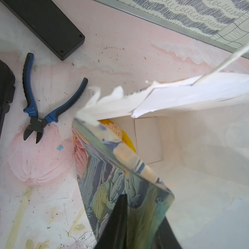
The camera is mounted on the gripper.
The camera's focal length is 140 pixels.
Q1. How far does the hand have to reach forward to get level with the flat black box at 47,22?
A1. Roughly 10.2 inches ahead of the tips.

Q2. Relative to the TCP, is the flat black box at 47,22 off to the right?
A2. no

